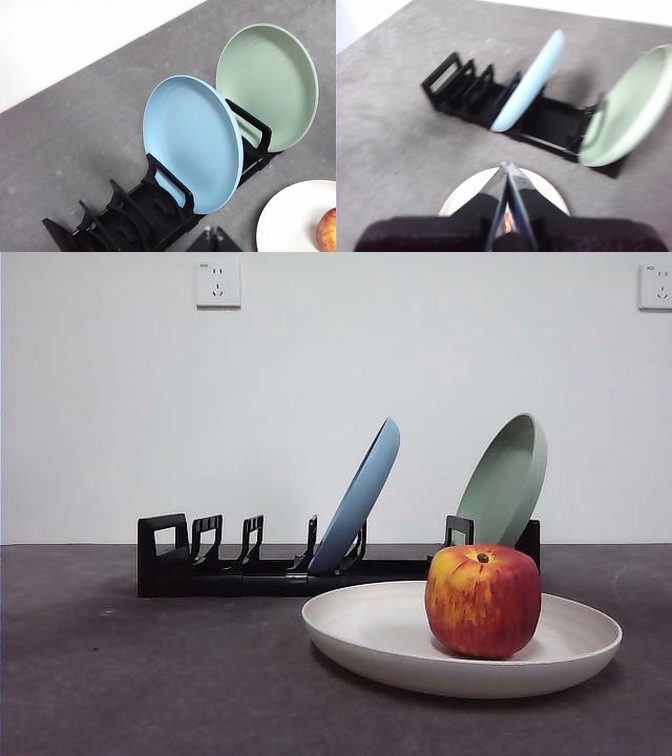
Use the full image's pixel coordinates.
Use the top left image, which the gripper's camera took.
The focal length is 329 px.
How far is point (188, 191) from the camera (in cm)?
46.3
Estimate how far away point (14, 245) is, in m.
0.514
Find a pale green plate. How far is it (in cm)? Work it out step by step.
Pixel: (270, 84)
Edge pixels: (233, 36), (310, 126)
Size in the image = sqrt((310 - 233)^2 + (126 - 36)^2) = 118 px
Physical size ≈ 18.9 cm
Depth = focal length * physical size / size in the image = 329 * 18.9 / 118 = 52.7 cm
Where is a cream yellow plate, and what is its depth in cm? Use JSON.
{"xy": [295, 237], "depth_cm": 49.4}
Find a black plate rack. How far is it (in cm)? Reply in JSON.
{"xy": [122, 244], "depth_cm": 48.6}
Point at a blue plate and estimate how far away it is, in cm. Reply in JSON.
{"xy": [190, 142], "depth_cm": 49.9}
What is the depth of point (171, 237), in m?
0.492
